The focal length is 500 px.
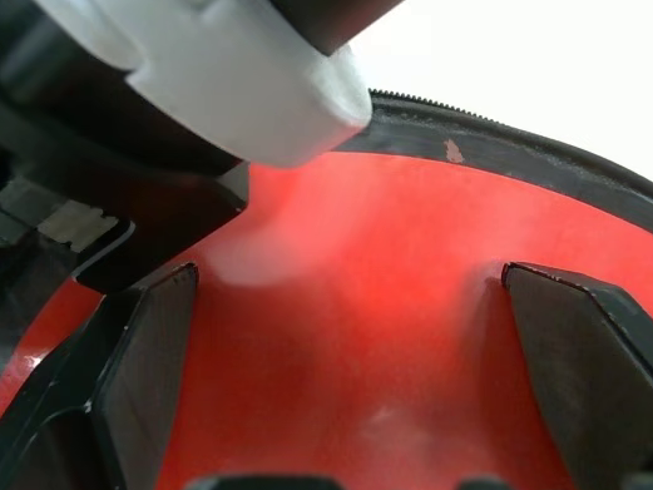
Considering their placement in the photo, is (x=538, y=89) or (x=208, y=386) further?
(x=538, y=89)

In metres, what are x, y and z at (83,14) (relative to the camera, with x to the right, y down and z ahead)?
(-0.021, -0.020, 0.042)

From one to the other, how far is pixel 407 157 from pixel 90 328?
0.084 m

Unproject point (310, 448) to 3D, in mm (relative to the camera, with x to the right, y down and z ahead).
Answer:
(-3, 37, 91)

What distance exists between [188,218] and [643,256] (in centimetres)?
10.0

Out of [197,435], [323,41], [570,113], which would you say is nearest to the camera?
[323,41]

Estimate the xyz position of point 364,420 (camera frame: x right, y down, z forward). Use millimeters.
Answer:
(7, 33, 94)

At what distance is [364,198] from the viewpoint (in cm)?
11.3

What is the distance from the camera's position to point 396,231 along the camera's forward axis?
11.1 centimetres

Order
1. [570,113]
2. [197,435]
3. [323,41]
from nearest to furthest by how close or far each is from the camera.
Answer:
[323,41]
[197,435]
[570,113]

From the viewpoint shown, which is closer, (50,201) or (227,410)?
(50,201)

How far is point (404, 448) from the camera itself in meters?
0.092

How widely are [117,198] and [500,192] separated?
90 mm

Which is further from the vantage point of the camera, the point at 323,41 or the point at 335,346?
the point at 335,346

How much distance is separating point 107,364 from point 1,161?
2.9 cm

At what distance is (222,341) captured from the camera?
0.318 feet

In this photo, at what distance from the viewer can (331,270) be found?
0.106 meters

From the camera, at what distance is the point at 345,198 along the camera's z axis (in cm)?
11.2

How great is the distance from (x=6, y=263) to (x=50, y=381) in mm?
46

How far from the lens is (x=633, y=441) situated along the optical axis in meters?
0.066

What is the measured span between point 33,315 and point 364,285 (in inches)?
2.60

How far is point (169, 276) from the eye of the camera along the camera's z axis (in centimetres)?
8.9

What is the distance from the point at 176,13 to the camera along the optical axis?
0.044 m
